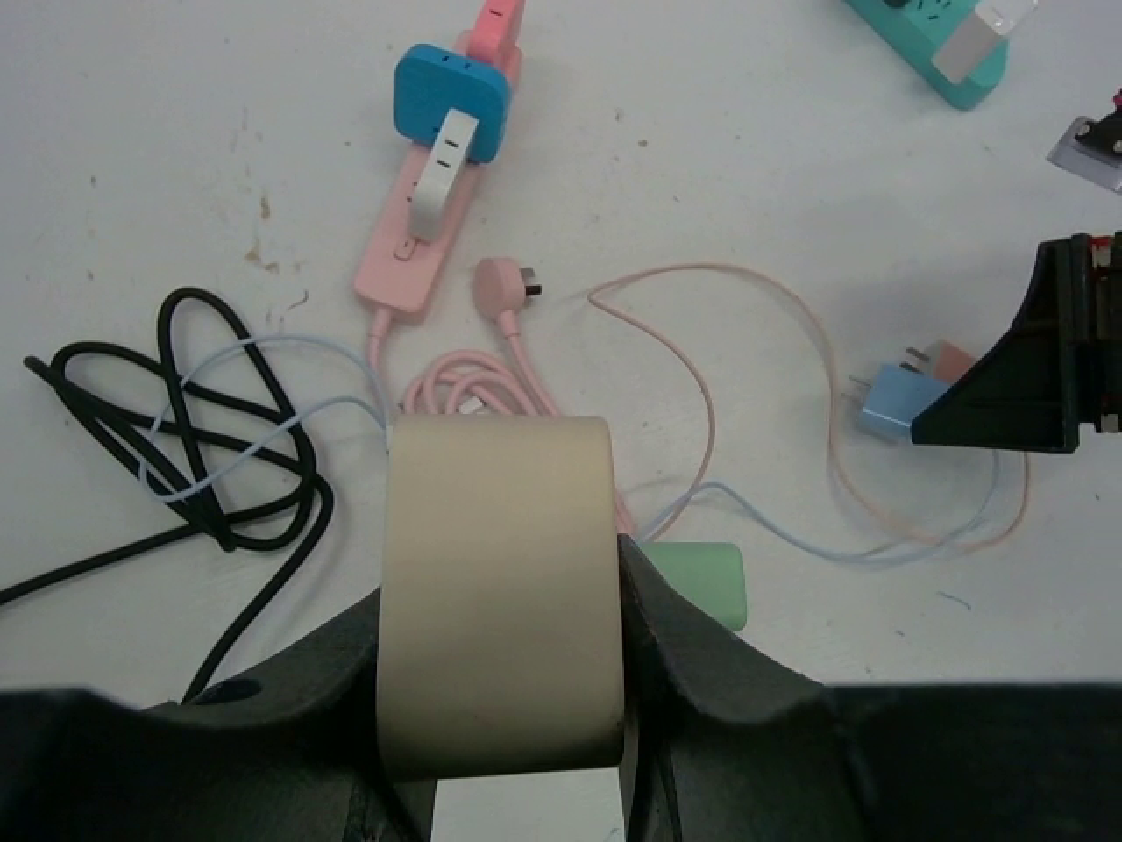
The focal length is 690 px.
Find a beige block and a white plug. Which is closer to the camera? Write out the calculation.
Beige block: at (500, 507), depth ≈ 9.8 cm
White plug: at (442, 169), depth ≈ 35.7 cm
Comparison: 9.8 < 35.7
Closer: beige block
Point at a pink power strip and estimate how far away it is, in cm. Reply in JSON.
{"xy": [421, 235], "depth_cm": 39.2}
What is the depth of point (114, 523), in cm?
37.1
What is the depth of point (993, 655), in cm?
42.7
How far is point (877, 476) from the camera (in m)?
0.444
